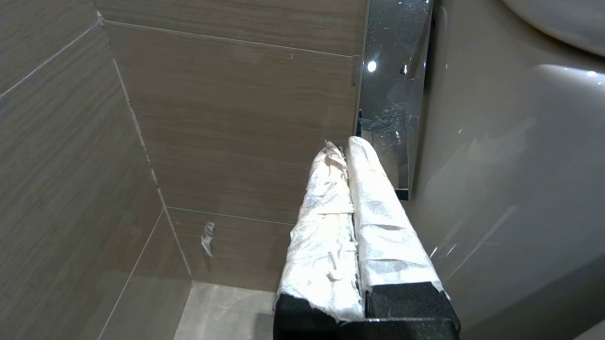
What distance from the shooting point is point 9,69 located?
1.040ft

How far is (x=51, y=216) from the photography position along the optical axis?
0.39 metres

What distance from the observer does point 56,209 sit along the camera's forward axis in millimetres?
396

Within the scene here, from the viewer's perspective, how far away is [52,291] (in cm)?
39.6

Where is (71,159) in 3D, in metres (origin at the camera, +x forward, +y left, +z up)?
(0.412, 0.278, 0.012)

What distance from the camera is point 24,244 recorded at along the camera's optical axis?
35.1 centimetres

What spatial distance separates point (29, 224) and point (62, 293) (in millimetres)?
111

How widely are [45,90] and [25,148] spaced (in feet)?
0.21

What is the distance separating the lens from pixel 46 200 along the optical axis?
38.0cm

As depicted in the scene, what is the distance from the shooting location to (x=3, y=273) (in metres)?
0.33

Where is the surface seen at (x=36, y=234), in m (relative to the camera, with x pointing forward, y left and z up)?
(0.367, 0.285, -0.069)

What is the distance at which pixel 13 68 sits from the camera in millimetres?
320

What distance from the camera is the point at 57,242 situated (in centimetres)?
40.0

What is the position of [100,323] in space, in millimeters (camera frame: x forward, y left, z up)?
(498, 296, -226)

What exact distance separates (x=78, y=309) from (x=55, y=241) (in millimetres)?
113

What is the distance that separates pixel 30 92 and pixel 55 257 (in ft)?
0.62
